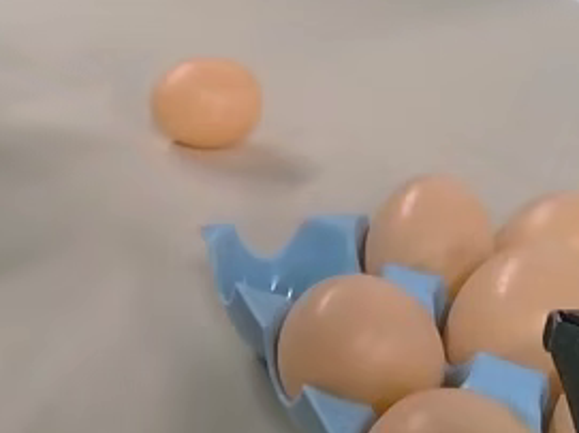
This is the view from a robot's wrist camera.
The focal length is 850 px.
(1) Estimate how far from the lens pixel column 404, row 391 is. (Unit: cm) Just the number.
Solution: 20.6
(2) Out of pixel column 259, row 333 and pixel column 184, row 195, which is closer in?
Solution: pixel column 259, row 333
(3) Give me the direct distance from pixel column 157, row 340 to pixel column 349, row 425. (Unit: cm) Just the number.
Solution: 8.8
(4) Let me know the depth of pixel column 357, row 301. (Unit: cm) Just the number.
Solution: 21.4
(5) Between pixel column 157, row 340 and pixel column 291, row 173, which is nearer the lens?
Solution: pixel column 157, row 340
(6) In three-dimensional space, how far apart are pixel column 184, row 195 and pixel column 259, row 333 (cm)? Just the number.
Solution: 12.7
(7) What's the spatial distance between pixel column 291, row 173 and pixel column 404, row 391 (cm)? Just the number.
Solution: 20.0
